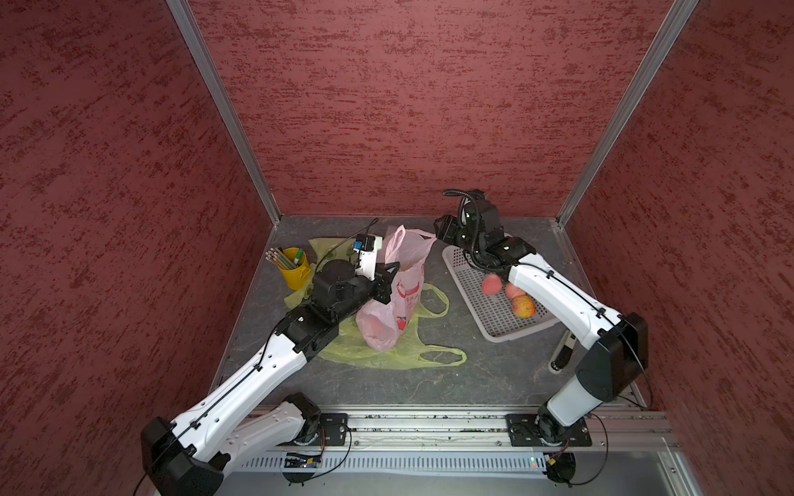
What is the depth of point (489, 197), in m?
1.188
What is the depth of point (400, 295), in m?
0.732
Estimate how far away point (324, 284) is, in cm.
49.7
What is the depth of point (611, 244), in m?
0.985
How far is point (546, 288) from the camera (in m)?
0.516
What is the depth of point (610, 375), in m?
0.441
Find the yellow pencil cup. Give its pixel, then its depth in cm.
(297, 277), 95.5 cm
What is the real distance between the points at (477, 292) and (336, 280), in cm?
62.5
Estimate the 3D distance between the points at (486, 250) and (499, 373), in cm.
43.6
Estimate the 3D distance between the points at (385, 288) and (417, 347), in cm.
34.6
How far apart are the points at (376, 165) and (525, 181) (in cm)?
55.8
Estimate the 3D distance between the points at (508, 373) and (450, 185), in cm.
66.5
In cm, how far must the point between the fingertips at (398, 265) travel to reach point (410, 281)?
8.8
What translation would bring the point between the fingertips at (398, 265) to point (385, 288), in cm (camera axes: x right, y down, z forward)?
-2.5, 4.1, -9.7
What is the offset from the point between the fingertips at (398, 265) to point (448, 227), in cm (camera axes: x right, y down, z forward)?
11.9, -8.9, 1.1
